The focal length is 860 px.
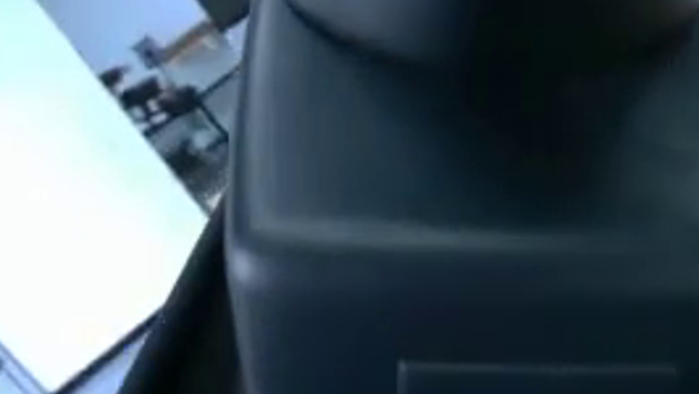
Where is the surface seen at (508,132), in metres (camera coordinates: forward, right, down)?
(0.056, 0.010, -0.004)

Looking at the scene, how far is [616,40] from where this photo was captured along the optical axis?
0.197 ft

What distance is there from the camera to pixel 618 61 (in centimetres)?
6.1

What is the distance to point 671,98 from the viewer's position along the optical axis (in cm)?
5.9

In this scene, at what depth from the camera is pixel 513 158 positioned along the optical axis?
5.5 cm

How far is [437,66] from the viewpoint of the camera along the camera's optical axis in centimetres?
6.0

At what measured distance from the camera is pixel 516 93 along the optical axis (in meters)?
0.059

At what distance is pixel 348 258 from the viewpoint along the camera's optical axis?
0.171 ft

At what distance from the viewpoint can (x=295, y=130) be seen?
5.7cm

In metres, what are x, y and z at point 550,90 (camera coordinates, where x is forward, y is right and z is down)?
(0.059, 0.014, -0.007)

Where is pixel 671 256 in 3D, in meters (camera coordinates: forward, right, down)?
(0.051, 0.019, 0.004)

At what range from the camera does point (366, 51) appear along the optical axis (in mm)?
62
